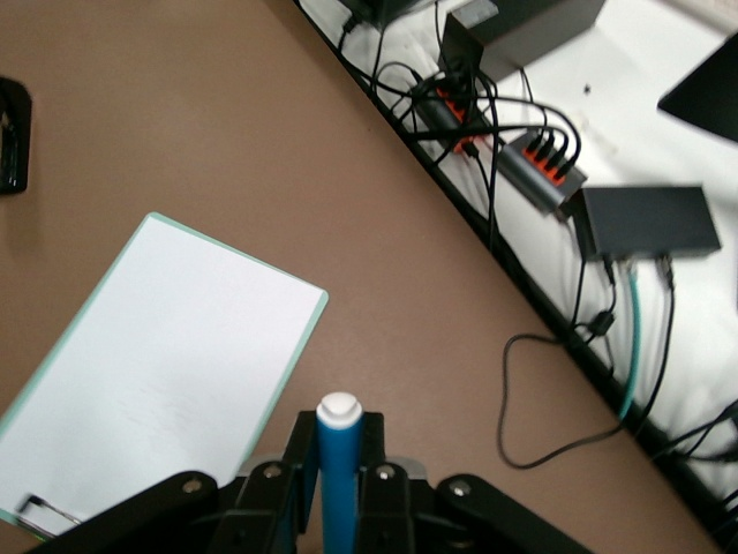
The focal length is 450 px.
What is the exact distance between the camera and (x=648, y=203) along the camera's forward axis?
50.8cm

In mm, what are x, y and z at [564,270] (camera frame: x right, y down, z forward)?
(220, -10, 509)

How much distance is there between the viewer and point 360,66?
0.58 metres

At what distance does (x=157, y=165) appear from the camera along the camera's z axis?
0.51m

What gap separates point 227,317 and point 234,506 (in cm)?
36.6

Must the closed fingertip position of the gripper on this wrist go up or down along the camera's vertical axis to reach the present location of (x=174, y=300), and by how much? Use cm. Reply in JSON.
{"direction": "up", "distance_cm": 3.7}

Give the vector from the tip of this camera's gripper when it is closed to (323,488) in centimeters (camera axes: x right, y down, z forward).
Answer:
(-0.7, 1.7, -0.2)

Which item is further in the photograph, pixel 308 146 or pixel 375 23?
pixel 375 23

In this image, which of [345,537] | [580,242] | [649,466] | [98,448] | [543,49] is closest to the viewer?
[345,537]

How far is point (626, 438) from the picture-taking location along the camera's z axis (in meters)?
0.44

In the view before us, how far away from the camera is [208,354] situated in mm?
443

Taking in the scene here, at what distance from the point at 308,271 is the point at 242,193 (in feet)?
0.40

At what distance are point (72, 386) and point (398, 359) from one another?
318 millimetres

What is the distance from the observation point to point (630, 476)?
17.01 inches

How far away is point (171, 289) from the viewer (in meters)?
0.46

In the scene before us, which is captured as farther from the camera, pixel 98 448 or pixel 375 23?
pixel 375 23

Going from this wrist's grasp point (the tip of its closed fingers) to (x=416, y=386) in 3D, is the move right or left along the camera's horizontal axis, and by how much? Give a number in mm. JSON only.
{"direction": "right", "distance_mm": 56}

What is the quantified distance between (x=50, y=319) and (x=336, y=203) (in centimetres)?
31.7

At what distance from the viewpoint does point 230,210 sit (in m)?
0.50

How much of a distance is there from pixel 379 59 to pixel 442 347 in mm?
384

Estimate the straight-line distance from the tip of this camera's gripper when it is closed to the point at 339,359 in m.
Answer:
0.29

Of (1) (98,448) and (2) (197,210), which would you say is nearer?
(1) (98,448)

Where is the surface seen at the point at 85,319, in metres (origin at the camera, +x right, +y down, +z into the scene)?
(-0.289, 0.040, 0.447)

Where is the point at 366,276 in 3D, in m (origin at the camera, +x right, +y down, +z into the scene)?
(-0.006, -0.003, 0.481)

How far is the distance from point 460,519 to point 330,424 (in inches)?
2.30

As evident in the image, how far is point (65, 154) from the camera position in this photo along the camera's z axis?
50.7 cm

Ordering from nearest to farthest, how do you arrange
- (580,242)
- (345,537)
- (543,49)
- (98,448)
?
(345,537)
(98,448)
(580,242)
(543,49)
